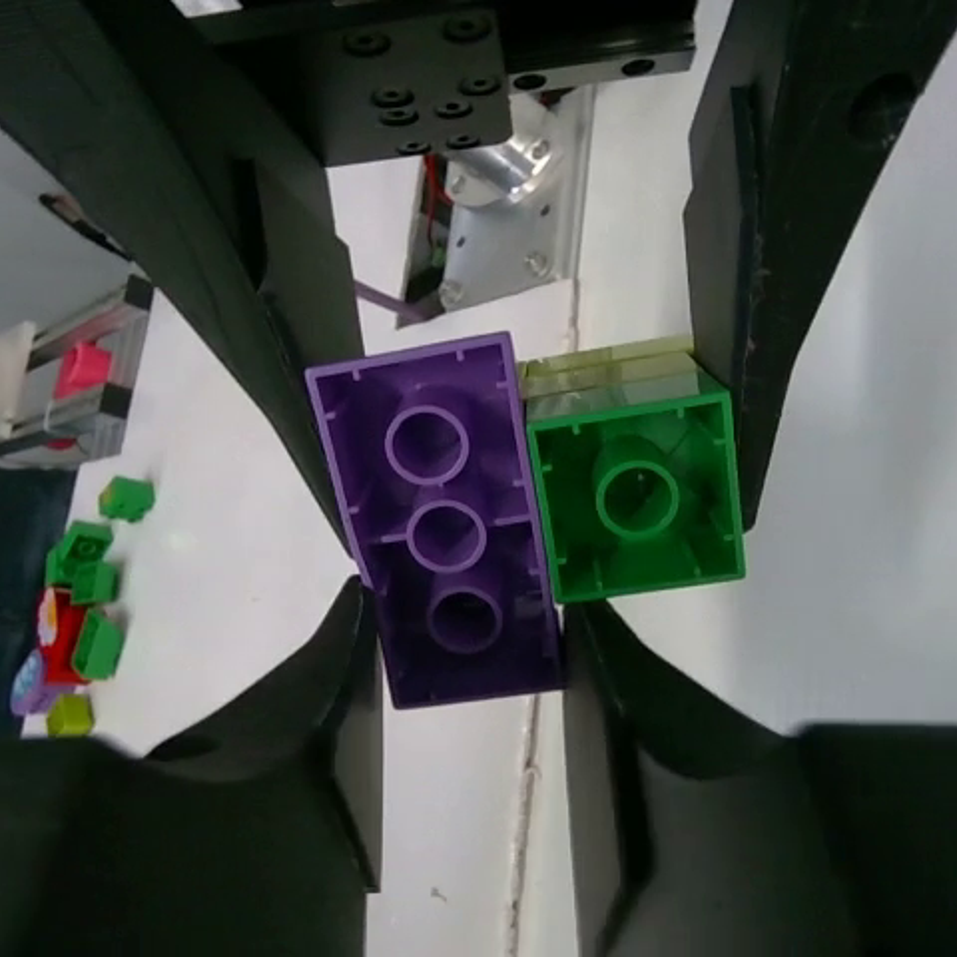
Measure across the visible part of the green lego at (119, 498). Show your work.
True size ≈ 4.0 cm
Endpoints: (101, 495), (152, 504)
Size in pixels = √((152 − 101)² + (504 − 495)²) = 52 px
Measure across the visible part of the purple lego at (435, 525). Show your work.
True size ≈ 3.2 cm
Endpoints: (350, 540), (537, 509)
Size in pixels = √((537 − 350)² + (540 − 509)²) = 190 px
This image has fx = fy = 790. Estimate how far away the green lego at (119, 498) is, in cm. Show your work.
Depth = focal length × true size / size in pixels = 790 × 4.0 / 52 = 60.8 cm
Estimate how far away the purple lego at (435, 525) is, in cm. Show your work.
Depth = focal length × true size / size in pixels = 790 × 3.2 / 190 = 13.3 cm
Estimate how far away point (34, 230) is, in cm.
138.1
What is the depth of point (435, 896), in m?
0.348
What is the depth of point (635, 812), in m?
0.077
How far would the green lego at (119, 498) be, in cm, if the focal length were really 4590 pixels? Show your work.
Depth = focal length × true size / size in pixels = 4590 × 4.0 / 52 = 353.1 cm
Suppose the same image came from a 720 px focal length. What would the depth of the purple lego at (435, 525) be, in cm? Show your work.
Depth = focal length × true size / size in pixels = 720 × 3.2 / 190 = 12.1 cm
